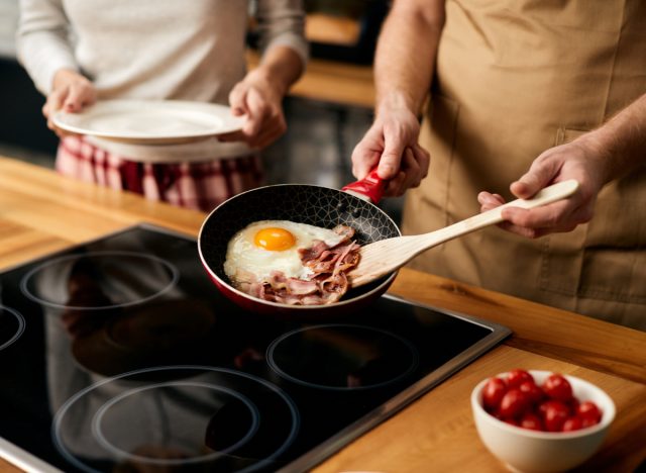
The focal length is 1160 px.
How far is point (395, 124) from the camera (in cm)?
132.5
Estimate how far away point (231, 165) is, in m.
1.763
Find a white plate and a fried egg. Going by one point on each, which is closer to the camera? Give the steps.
White plate: at (150, 120), depth ~ 158.4 cm
Fried egg: at (273, 249), depth ~ 124.0 cm
Comparison: 124.0 < 158.4
Closer: fried egg
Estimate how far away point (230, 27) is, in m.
1.684
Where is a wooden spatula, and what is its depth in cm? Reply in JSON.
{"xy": [418, 244], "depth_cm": 114.7}
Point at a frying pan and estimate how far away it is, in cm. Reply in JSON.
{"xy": [299, 211], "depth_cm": 130.5}
